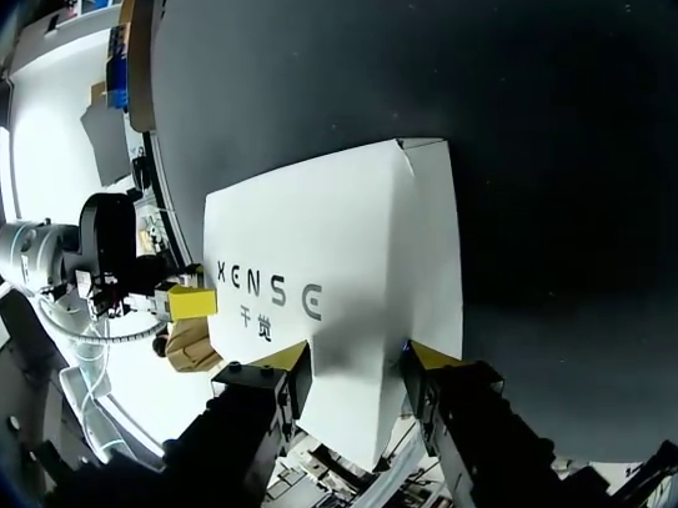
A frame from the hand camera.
distance point (237, 172) and the box located at (346, 263)
Use inches. No need to be exact.
Answer:
About 9 in apart.
Between point (179, 144) and point (510, 368), how far is it, in inches? No need to be exact.
Answer:
My estimate is 22 in.
I need to know which is nearer the camera, the box located at (346, 263) or point (237, 172).
Answer:
The box located at (346, 263) is nearer the lens.
Tell me the distance from the viewpoint to point (185, 395). Use inches. No need to be exact.
Answer:
Close to 114 in.
How far is point (510, 368) from me, looking through this camera, in inches? No need to be exact.
Answer:
Approximately 5 in.
Distance from camera to point (140, 186): does it exceed 20 in? Yes or no?
Answer:
yes
